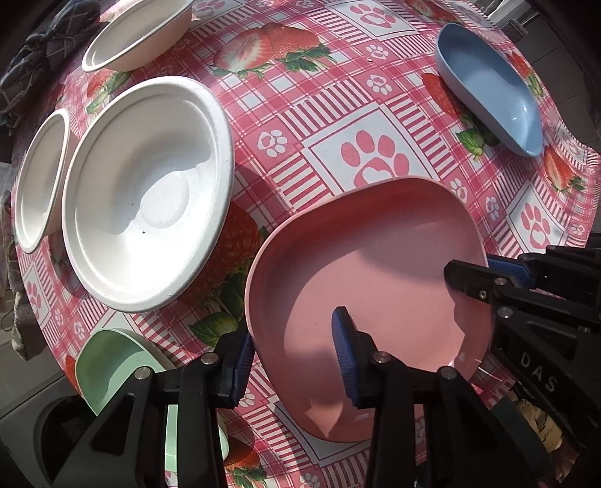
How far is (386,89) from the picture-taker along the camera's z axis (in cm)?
15.7

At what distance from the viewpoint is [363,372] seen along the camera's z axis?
7.0 centimetres

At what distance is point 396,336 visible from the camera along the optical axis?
12.5 centimetres

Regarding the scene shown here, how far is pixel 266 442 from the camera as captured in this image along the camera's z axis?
0.593 ft

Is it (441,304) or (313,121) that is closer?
(441,304)

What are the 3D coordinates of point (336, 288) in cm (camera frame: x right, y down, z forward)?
(2.3, 1.8, 12.4)

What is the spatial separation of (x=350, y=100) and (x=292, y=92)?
1.97 inches

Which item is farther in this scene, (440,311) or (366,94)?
(366,94)

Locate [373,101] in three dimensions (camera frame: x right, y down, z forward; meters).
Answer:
(0.067, -0.132, 0.159)

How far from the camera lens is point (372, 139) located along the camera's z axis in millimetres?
161

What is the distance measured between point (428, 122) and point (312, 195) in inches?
5.16

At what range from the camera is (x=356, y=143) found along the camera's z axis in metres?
0.16

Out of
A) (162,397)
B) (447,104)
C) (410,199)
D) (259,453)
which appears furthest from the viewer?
(259,453)

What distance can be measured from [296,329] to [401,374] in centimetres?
6.8

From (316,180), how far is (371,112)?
80mm

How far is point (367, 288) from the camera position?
124 mm

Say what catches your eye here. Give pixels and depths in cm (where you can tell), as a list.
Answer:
- bench [338, 124]: 16.2 cm
- green plate [117, 360]
- big white bowl [147, 195]
- blue plate [488, 86]

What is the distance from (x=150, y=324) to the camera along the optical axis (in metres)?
0.18
